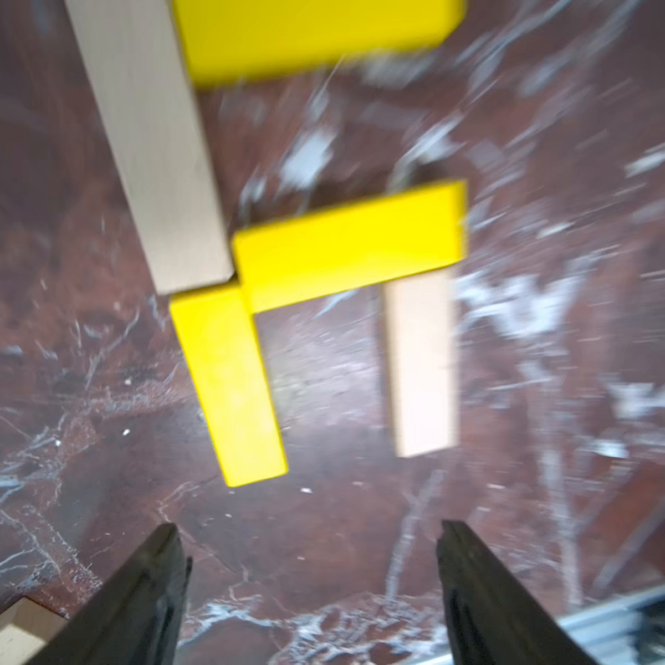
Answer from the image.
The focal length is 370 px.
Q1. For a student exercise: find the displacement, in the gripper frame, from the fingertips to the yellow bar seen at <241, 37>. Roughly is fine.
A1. Left: 2 cm, up: 11 cm and forward: 8 cm.

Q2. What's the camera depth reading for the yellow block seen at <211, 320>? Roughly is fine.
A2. ~15 cm.

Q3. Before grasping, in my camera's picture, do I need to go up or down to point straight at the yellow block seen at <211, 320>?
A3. Up.

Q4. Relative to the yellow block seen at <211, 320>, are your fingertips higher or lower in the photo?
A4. Lower.

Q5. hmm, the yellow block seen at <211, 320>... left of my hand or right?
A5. Left.

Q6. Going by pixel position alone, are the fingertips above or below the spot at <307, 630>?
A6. Above.

